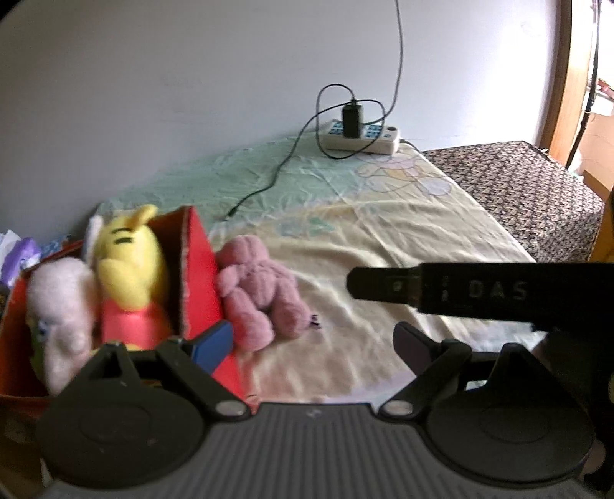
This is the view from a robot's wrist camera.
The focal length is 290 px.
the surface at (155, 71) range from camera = 44 cm
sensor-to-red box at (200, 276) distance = 24 cm
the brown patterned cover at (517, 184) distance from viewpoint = 69 cm
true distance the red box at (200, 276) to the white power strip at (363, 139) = 46 cm
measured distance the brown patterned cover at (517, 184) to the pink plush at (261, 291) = 82 cm
